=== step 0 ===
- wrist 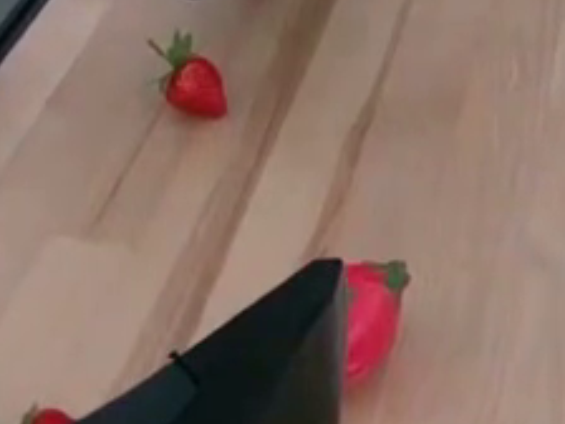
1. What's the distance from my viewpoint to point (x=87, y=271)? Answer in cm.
41.9 cm
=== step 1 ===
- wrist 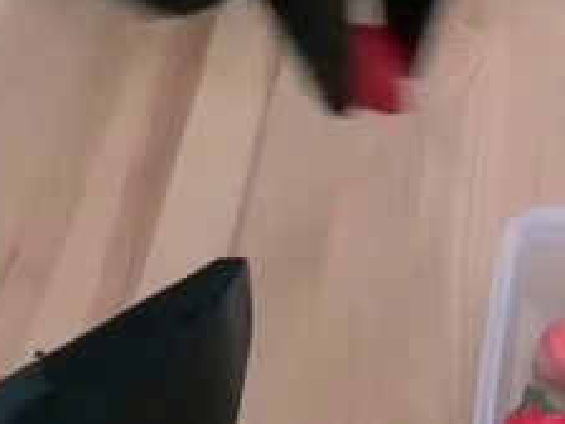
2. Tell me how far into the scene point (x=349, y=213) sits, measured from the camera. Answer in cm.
45.7 cm
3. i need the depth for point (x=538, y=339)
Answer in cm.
40.6 cm
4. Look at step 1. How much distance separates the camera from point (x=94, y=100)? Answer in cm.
51.0 cm
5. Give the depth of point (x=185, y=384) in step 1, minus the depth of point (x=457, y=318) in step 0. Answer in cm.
-28.6 cm
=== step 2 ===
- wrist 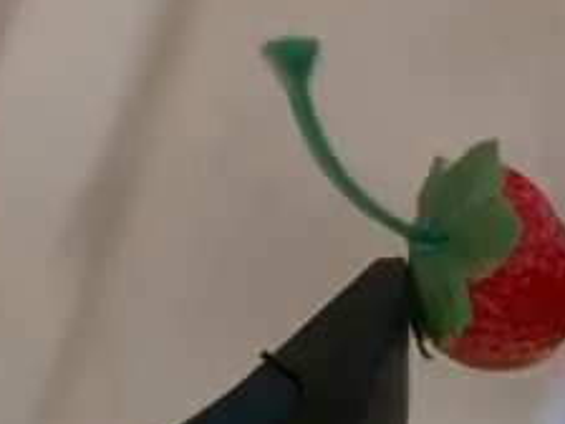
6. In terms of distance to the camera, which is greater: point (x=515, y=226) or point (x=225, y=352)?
point (x=225, y=352)
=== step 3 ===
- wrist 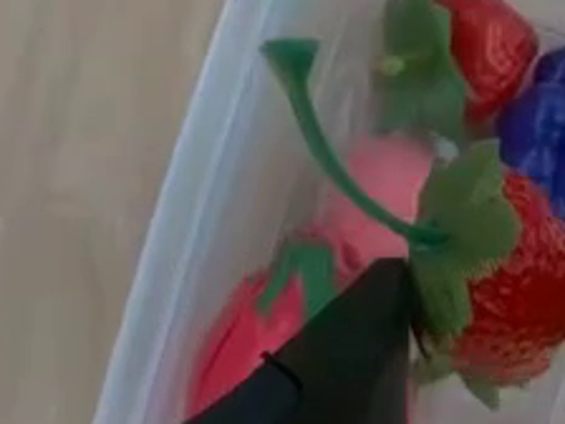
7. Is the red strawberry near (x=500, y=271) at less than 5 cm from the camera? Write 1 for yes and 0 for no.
0
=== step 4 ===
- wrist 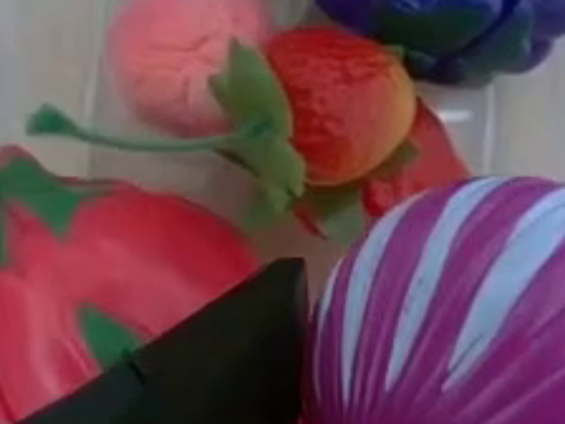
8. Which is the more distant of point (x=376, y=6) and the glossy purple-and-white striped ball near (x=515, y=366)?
point (x=376, y=6)
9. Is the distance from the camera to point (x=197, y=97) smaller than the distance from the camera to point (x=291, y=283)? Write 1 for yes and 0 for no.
0
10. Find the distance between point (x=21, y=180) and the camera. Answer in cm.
13.0 cm
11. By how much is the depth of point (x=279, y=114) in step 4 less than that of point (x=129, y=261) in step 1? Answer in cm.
32.9 cm
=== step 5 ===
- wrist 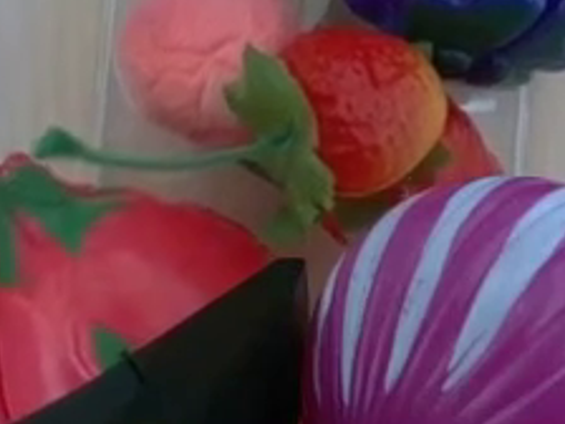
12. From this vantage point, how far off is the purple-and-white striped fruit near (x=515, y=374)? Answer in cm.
7.6 cm
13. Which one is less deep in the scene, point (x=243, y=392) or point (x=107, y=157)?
point (x=243, y=392)
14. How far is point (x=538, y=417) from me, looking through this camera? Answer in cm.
7.5 cm
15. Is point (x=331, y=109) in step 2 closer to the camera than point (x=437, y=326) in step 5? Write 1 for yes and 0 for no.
0
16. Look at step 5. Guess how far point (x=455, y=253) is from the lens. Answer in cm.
8.2 cm
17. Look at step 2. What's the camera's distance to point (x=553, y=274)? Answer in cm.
9.3 cm
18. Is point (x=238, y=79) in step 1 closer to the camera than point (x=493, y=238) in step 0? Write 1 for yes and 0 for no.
0
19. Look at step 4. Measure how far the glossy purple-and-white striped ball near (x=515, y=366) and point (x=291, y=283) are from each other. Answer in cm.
3.0 cm
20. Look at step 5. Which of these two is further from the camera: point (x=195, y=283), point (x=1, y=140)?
point (x=1, y=140)
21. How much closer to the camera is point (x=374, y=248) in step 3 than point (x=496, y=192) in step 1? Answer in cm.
28.4 cm
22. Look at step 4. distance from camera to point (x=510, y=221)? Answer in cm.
8.6 cm
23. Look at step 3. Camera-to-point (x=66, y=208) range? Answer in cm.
20.2 cm
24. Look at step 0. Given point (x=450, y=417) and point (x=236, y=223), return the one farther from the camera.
point (x=236, y=223)
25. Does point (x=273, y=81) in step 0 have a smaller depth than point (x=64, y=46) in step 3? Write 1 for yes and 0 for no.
0
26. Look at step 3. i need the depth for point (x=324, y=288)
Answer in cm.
15.9 cm
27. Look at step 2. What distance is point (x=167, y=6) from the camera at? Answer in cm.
24.8 cm
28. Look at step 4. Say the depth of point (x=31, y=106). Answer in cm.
16.6 cm
